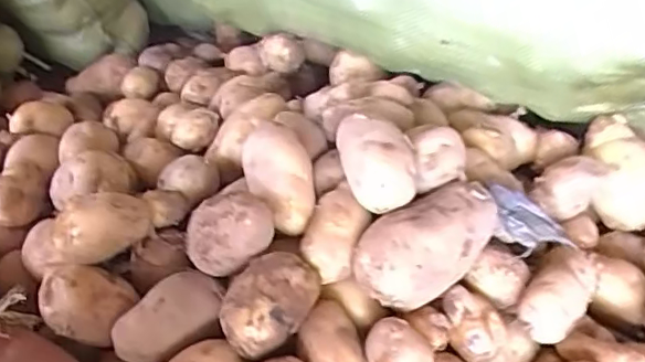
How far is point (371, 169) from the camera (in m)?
0.502
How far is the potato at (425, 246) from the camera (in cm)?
51.5
